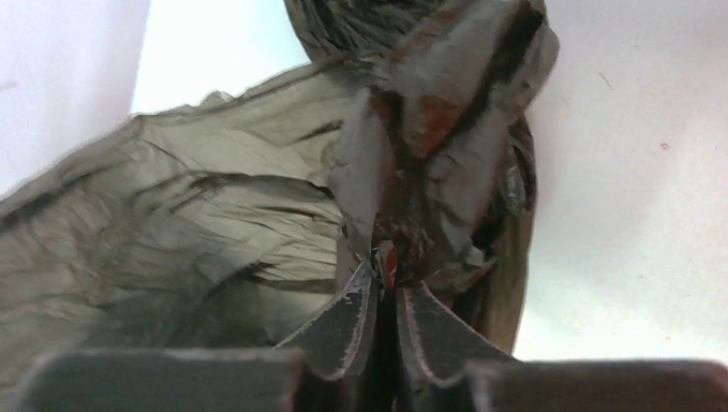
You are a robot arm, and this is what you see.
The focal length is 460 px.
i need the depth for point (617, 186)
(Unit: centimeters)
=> ~30.2 cm
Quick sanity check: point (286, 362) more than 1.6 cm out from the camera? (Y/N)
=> Y
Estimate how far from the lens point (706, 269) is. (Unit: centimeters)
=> ~27.5 cm
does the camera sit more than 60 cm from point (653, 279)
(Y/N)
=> N
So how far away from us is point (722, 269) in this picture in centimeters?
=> ~27.0 cm
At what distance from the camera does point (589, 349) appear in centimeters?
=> ~31.5 cm
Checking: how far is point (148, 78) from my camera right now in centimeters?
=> ~59.1 cm
